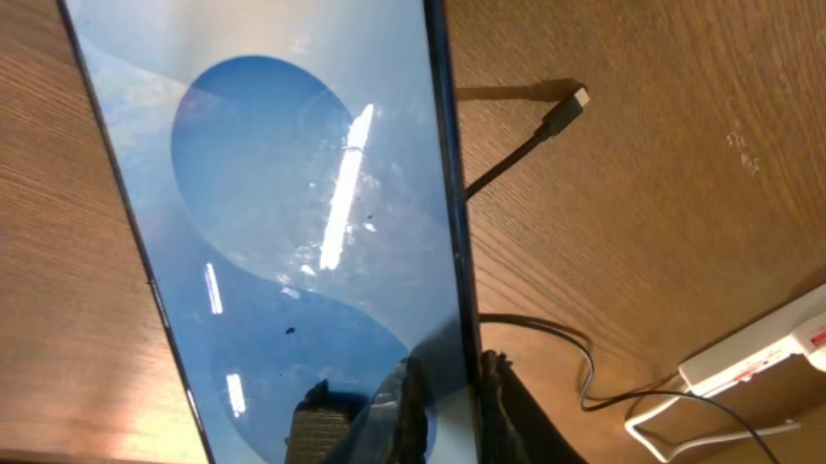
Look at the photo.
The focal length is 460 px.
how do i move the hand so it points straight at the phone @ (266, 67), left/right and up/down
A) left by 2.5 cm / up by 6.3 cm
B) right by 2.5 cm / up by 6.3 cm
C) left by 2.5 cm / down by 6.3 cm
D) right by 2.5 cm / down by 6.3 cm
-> A)
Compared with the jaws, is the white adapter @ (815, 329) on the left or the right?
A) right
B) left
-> A)
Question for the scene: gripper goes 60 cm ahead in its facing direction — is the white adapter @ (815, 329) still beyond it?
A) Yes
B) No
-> B)
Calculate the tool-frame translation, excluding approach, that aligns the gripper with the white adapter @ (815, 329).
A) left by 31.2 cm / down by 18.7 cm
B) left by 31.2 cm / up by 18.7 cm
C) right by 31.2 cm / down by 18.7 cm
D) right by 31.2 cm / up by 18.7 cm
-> C)
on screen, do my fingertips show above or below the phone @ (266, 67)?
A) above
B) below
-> B)
